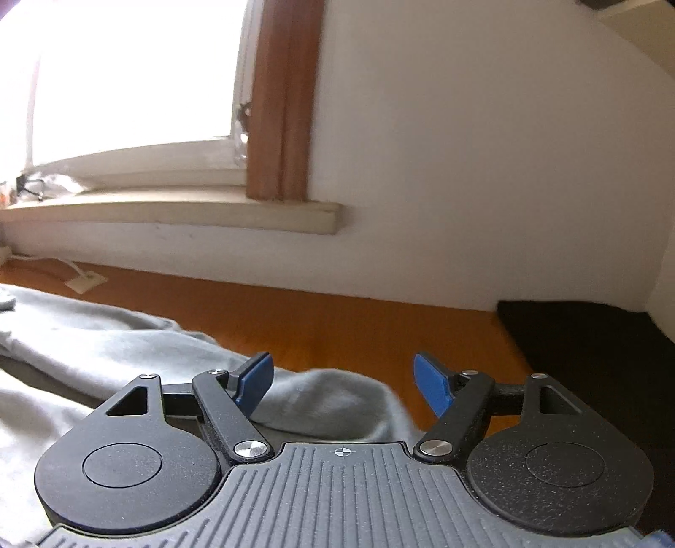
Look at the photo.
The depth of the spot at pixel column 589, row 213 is 13.2in.
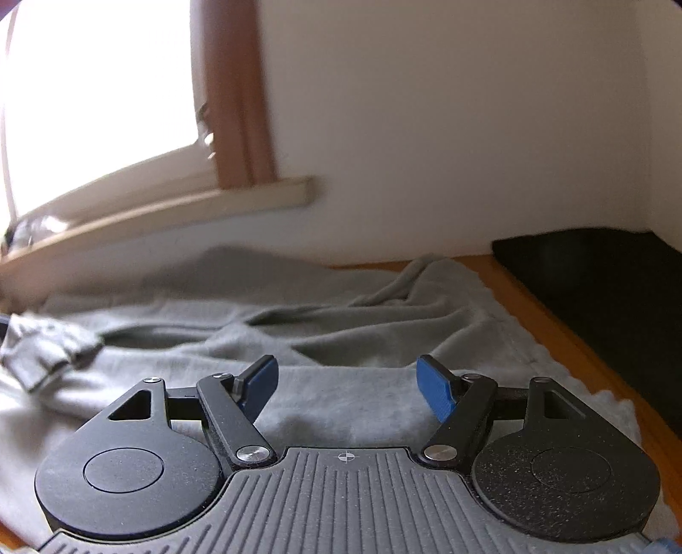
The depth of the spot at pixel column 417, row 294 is 11.1in.
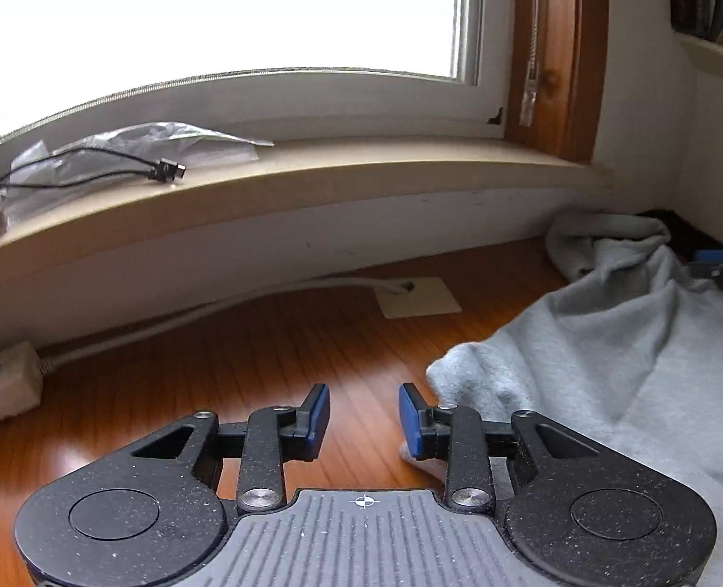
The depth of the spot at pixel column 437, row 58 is 15.4in.
